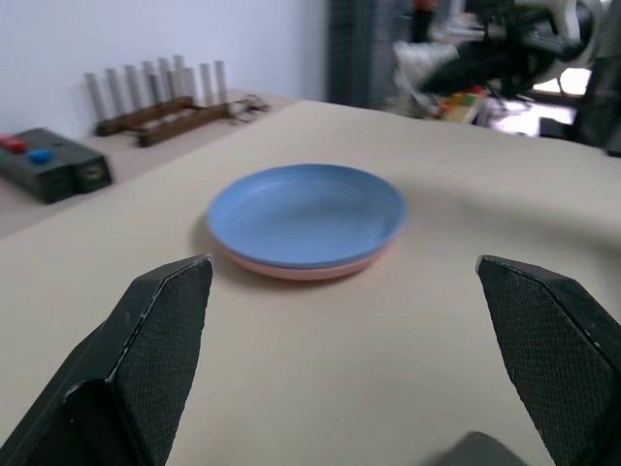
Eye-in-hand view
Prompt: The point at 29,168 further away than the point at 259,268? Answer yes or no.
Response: yes

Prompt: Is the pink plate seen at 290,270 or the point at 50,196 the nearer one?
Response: the pink plate seen at 290,270

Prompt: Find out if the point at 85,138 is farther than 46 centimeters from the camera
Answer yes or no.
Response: yes

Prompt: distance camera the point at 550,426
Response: 7.2 centimeters

